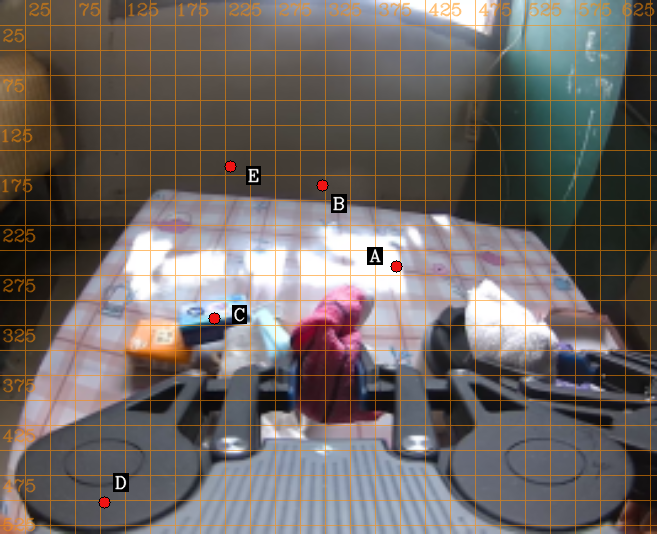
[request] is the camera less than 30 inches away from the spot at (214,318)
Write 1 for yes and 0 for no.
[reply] 1
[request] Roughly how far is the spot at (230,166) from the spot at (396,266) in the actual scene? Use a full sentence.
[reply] A string stretched from the spot at (230,166) to the spot at (396,266) would measure 31.8 inches.
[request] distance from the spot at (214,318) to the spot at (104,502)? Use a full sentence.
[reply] Between the spot at (214,318) and the spot at (104,502), the distance is 10.0 inches.
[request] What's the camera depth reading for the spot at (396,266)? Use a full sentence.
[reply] Looking through the camera, the spot at (396,266) is about 18.7 inches away.
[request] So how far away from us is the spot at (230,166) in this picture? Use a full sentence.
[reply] The depth of the spot at (230,166) is 41.1 inches.
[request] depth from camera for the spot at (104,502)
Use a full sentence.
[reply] The scene depth at the spot at (104,502) is 1.3 inches.
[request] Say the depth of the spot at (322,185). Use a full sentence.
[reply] From the lens, the spot at (322,185) is about 45.4 inches away.
